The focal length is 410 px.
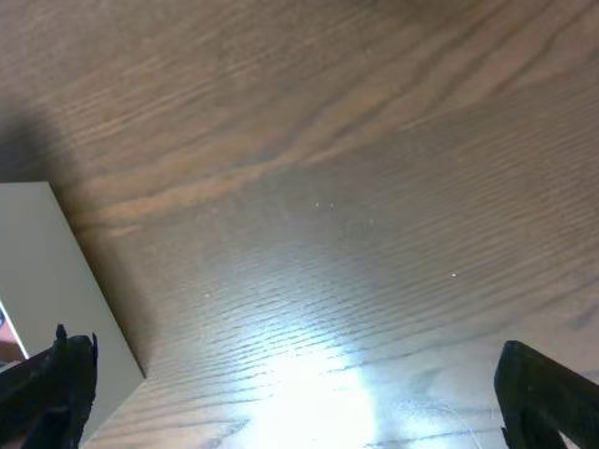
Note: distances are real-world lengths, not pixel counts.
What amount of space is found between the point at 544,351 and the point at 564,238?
0.279 ft

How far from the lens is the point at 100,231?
33.3 centimetres

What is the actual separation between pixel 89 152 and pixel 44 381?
0.957 feet

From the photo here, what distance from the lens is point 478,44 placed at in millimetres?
280

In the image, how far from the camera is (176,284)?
0.331 meters

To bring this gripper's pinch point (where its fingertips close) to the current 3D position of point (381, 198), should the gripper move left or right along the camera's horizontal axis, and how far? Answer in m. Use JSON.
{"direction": "right", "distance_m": 0.062}

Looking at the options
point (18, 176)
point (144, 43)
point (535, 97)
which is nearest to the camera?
point (535, 97)

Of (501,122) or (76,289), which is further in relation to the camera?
(76,289)

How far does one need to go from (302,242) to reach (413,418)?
0.541 feet

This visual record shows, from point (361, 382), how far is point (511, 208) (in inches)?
6.83

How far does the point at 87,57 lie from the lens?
31.6cm

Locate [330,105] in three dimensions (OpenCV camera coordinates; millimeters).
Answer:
(22, -88, 298)

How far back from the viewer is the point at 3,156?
33.5 centimetres

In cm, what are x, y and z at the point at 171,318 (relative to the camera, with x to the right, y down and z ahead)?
(-10.6, 7.8, 33.5)

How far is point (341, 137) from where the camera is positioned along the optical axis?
0.300 m

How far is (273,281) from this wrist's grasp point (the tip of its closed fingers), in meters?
0.226

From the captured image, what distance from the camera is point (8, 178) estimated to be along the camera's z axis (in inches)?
13.28

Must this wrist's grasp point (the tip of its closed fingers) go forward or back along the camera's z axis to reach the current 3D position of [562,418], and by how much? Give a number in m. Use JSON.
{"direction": "back", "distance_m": 0.022}

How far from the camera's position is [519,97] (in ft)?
0.923

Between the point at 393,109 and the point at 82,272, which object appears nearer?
the point at 393,109

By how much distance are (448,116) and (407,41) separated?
60 millimetres

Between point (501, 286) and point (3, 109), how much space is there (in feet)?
1.380

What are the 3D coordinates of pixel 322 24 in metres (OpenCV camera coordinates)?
(0.017, -0.145, 0.291)

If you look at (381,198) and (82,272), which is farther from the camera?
(82,272)

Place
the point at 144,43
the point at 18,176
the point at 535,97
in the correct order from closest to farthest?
the point at 535,97 → the point at 144,43 → the point at 18,176

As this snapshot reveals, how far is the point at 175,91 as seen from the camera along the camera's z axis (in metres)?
0.310

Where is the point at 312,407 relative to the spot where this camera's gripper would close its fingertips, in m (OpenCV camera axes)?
(0.012, 0.114, 0.234)
